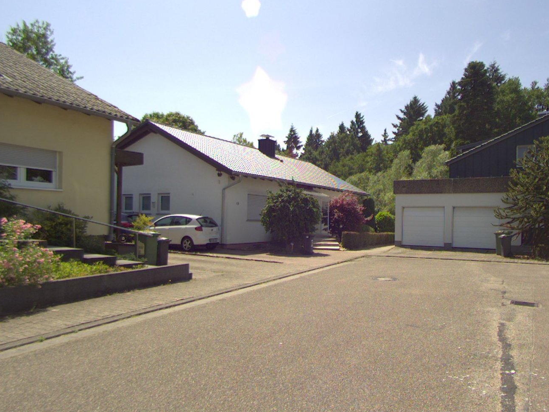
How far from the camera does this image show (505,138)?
21528 millimetres

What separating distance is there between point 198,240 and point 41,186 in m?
8.15

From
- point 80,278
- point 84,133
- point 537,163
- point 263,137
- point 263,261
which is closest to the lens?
point 80,278

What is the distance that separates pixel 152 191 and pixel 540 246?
19.5 metres

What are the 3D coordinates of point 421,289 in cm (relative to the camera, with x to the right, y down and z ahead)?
(322, 175, 889)

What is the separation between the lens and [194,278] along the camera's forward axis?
989cm

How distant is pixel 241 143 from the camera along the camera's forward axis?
211ft

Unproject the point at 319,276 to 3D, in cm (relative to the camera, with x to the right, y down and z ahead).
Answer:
(116, 174, 1059)

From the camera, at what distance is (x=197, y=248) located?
18358mm

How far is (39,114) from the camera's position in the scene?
1082 centimetres

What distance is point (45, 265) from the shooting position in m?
7.36

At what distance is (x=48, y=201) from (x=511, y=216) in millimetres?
18699

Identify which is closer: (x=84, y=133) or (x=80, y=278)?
(x=80, y=278)

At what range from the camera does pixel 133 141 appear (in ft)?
79.4

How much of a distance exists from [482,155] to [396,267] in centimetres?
1281

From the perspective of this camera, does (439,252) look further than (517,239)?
No

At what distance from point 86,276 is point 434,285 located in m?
7.31

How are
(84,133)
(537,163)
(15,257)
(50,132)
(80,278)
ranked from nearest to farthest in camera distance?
1. (15,257)
2. (80,278)
3. (50,132)
4. (84,133)
5. (537,163)

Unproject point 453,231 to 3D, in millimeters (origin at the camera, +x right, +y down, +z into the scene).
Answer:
(9482, 1318, 21426)

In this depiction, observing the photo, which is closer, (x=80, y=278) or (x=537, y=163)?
(x=80, y=278)

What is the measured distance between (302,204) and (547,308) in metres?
12.3

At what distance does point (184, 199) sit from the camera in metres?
21.9

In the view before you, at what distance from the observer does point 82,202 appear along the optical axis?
11761mm
